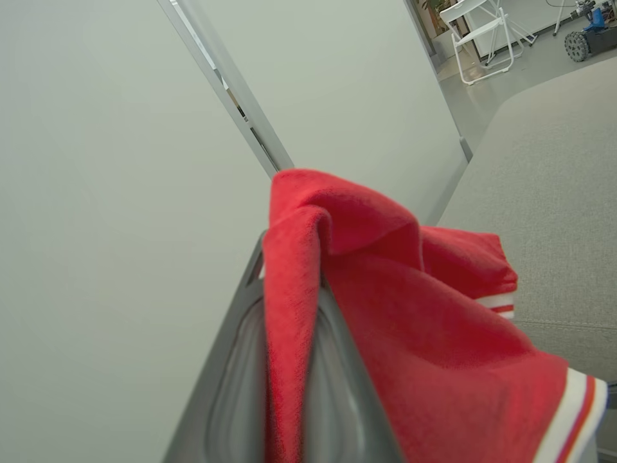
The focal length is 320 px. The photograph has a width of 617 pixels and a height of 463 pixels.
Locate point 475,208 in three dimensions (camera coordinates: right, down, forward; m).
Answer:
(0.347, -0.050, 0.687)

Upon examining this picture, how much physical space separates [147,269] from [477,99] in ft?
10.164

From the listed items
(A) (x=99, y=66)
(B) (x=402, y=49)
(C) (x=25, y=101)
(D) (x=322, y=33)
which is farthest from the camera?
(B) (x=402, y=49)

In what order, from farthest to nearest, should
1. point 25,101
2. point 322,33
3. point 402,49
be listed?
point 402,49
point 322,33
point 25,101

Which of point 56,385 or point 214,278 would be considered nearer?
point 56,385

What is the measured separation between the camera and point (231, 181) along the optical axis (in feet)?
2.135

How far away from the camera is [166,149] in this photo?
556mm

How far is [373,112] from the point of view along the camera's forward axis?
1.009 m

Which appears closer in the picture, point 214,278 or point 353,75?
point 214,278

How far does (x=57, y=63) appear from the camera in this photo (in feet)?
1.429

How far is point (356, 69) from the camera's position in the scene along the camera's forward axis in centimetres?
96.6

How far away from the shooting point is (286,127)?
0.765 meters

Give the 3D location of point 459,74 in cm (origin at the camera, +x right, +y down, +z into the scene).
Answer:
(171.8, -180.0, 366.4)

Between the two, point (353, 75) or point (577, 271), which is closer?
point (577, 271)

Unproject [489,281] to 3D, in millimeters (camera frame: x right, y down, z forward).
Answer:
(91, 25, 168)

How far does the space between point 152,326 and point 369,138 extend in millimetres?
798

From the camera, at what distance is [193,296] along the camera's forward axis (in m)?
0.572

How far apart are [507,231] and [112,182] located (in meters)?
0.682

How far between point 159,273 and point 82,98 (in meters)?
0.319

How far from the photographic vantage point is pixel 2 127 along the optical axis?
1.262 feet

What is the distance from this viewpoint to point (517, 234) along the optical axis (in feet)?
1.830

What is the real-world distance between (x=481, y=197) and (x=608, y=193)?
21.5cm

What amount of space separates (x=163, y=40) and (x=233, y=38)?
0.171 m
